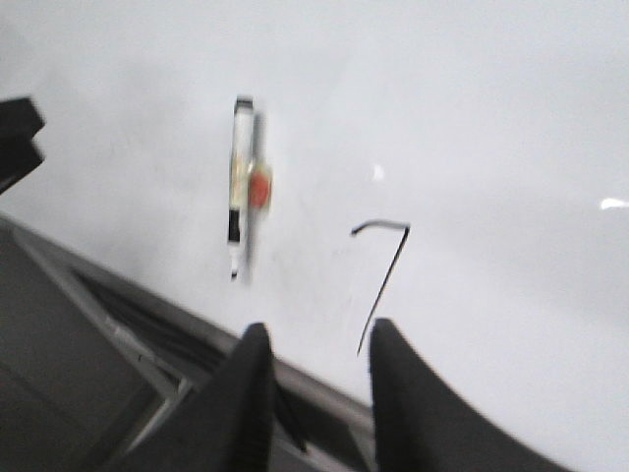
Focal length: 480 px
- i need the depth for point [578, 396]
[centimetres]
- ~26.1 centimetres.
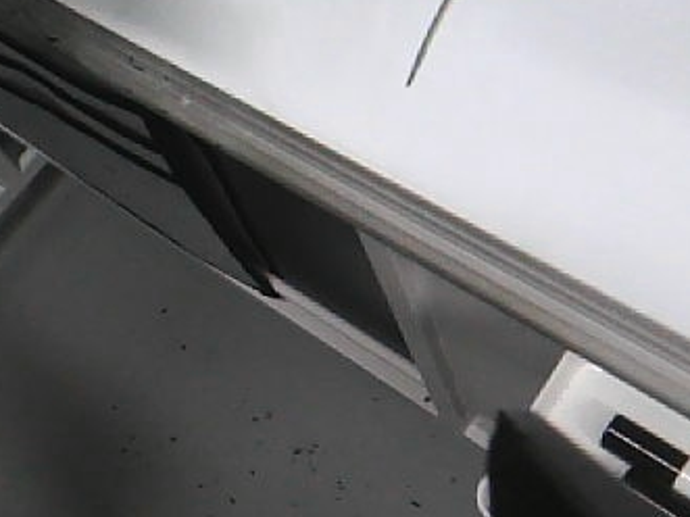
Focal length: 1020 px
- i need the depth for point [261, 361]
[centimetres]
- ~123.1 centimetres.
